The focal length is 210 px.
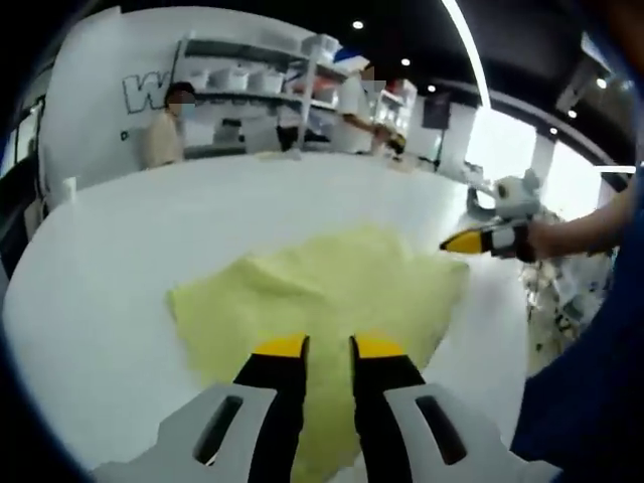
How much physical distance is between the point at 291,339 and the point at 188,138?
2.296 metres

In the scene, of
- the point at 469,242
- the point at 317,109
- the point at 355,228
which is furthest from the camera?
the point at 317,109

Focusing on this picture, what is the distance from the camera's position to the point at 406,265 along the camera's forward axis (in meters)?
0.306

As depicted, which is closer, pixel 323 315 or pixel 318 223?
pixel 323 315

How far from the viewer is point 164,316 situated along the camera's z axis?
0.162 m

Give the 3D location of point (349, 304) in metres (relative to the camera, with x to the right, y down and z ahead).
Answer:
(0.024, 0.068, 0.225)

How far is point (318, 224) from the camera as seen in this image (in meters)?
0.389

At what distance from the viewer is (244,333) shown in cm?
16.8

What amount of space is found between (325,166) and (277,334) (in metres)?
0.838

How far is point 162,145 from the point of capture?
87.7 centimetres

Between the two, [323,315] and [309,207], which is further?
[309,207]

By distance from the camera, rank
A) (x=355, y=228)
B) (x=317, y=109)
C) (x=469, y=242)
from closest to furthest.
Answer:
1. (x=469, y=242)
2. (x=355, y=228)
3. (x=317, y=109)

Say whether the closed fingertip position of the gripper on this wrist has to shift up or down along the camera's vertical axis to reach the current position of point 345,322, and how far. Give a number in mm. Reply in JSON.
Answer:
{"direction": "down", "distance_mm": 30}

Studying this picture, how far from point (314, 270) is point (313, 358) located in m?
0.124

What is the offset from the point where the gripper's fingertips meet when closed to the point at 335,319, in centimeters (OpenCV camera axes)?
(1.1, 2.7, 8.0)

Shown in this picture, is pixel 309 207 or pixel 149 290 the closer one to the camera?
pixel 149 290

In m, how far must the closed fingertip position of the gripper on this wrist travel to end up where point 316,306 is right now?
0.094

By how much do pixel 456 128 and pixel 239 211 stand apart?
6.055m

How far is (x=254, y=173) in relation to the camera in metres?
0.656

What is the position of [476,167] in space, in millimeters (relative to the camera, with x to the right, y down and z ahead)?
(2665, -1322, 2980)

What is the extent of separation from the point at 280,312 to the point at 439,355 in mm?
170

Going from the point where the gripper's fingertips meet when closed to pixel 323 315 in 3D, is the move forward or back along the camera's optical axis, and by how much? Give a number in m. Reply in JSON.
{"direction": "forward", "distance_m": 0.083}

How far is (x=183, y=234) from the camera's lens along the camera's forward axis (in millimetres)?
291

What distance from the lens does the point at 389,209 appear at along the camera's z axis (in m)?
0.533

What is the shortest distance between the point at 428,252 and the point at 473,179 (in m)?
3.400

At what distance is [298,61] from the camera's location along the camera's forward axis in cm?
201.4

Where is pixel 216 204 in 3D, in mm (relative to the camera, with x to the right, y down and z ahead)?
(-232, -77, 404)
